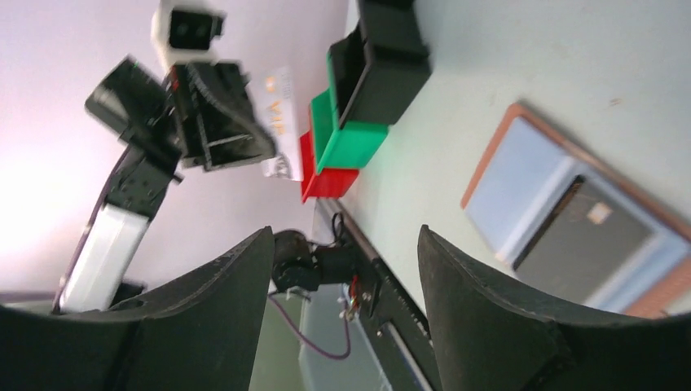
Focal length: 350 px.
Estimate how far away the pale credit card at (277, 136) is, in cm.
28.1
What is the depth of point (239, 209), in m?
0.821
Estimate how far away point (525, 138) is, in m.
0.251
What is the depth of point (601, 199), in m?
0.198
